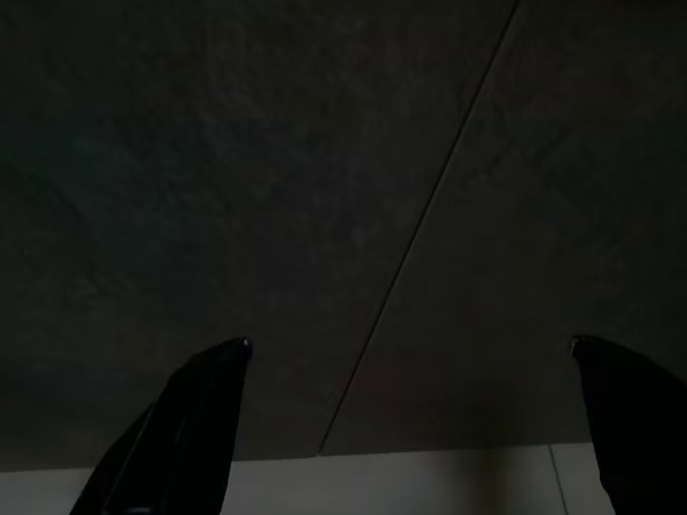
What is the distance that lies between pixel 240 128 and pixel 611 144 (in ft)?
0.59

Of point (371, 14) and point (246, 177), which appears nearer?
point (371, 14)

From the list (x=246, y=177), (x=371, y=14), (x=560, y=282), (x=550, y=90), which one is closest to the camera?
(x=371, y=14)

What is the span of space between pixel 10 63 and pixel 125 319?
0.21 m

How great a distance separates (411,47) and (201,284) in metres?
0.21

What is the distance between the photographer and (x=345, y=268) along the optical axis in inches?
13.74

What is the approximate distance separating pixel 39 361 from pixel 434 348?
31.2cm

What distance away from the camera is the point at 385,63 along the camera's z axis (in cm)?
21.8

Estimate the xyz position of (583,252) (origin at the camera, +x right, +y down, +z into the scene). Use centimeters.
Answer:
(15.6, -0.3, 34.8)

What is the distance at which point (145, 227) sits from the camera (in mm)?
301

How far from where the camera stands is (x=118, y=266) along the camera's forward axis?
0.33 m

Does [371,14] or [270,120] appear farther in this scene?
[270,120]

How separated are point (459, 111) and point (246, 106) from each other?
3.67 inches

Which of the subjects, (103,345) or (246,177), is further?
(103,345)

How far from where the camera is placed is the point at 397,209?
0.986ft

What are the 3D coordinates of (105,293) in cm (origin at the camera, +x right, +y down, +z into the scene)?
(-15.3, 2.3, 35.5)

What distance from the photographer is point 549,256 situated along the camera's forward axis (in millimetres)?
350

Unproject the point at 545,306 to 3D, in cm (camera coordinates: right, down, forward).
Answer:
(15.3, 3.7, 40.5)

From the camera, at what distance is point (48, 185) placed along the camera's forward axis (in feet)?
0.88

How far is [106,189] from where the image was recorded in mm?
273

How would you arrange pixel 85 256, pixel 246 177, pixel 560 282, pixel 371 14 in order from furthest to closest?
1. pixel 560 282
2. pixel 85 256
3. pixel 246 177
4. pixel 371 14

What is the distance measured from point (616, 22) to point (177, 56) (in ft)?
0.55

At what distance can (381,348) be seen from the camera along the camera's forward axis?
44.8 cm
